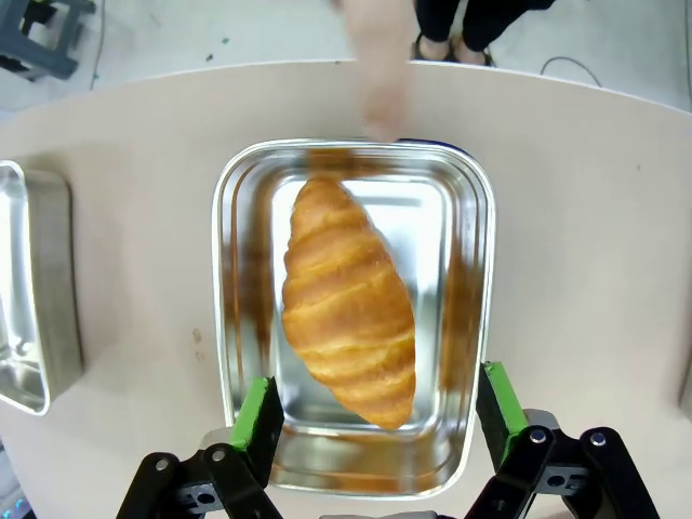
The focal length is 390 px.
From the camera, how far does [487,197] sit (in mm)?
158

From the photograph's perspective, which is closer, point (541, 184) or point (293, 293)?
point (293, 293)

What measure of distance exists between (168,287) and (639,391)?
1.124 feet

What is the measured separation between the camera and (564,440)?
89 millimetres

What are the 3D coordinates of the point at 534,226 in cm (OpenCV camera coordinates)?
(11.1, -2.3, 21.2)

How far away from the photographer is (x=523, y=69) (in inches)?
38.12

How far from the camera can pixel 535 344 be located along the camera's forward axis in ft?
0.733

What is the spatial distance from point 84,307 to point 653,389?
1.426 ft

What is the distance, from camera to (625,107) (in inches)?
7.56

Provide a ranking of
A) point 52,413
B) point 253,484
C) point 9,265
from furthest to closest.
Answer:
point 52,413, point 9,265, point 253,484

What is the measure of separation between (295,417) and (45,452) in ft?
0.990

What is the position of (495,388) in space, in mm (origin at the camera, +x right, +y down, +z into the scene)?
(48, 40, 116)

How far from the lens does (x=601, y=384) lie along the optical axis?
0.223m

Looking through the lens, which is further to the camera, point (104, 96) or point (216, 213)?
point (104, 96)

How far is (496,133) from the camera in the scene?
206mm

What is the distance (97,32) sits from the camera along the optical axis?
1.102 m

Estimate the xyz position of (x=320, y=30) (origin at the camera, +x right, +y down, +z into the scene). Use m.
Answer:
(-0.077, -0.704, 1.033)

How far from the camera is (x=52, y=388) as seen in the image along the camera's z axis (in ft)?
0.698

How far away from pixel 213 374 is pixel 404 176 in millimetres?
176

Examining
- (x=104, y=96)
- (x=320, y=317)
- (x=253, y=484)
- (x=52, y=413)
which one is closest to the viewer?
(x=253, y=484)

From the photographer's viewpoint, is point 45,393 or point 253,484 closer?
point 253,484

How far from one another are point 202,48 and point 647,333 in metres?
1.326

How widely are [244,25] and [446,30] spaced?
621 mm
